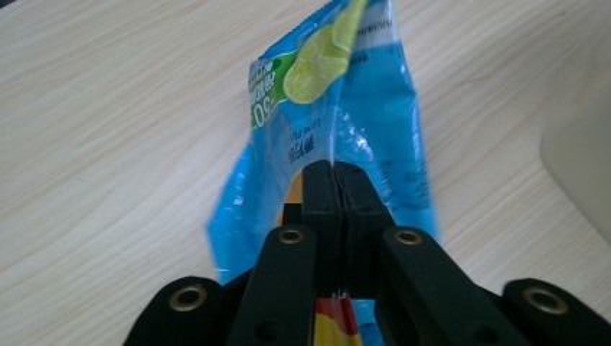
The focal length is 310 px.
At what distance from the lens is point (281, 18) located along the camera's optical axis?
0.816ft

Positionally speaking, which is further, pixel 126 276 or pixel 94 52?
pixel 94 52

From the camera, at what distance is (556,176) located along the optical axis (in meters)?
0.187

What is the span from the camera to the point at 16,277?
19.8 cm

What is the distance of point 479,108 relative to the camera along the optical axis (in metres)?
0.209

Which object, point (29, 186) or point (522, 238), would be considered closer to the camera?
point (522, 238)

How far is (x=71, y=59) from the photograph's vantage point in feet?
0.829

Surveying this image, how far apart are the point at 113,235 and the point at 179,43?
0.154 metres

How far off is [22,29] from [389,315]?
36.4cm

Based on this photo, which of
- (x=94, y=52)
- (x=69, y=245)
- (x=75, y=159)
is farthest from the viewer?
(x=94, y=52)

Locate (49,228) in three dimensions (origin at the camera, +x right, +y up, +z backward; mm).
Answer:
(-170, -38, -207)

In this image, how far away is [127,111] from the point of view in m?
0.231

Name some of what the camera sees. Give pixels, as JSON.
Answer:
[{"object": "blue bag", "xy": [339, 108]}]

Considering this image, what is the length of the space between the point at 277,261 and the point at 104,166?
0.675 ft

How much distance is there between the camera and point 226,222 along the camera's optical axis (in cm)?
19.7

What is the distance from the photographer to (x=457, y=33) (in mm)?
230

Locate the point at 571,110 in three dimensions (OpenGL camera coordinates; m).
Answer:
(0.175, 0.041, -0.202)

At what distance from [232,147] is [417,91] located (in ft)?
0.438
